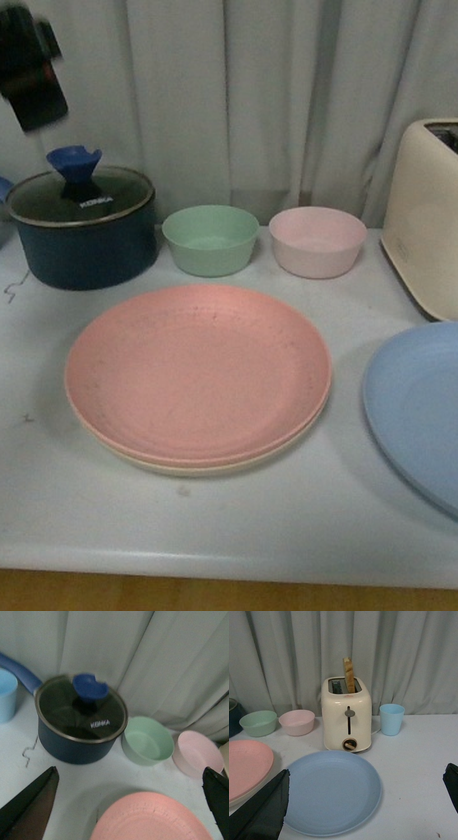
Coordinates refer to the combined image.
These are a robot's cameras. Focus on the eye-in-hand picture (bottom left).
Is the separation between the pink plate near <150, 818> and the tool tip below 0.6 metres?
Yep
